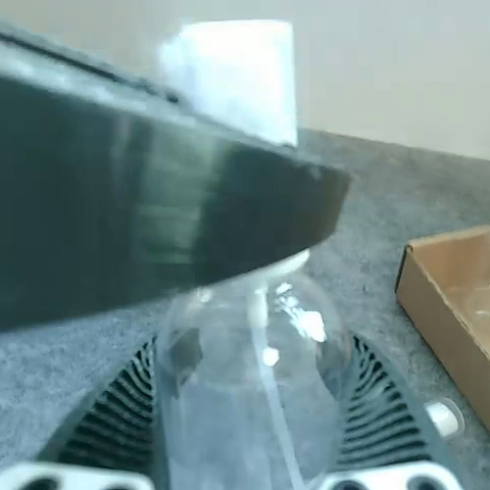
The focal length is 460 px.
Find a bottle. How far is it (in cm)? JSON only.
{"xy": [254, 346], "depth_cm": 9.1}
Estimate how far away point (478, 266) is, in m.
0.283
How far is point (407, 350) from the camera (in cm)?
25.6
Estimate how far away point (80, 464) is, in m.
0.073
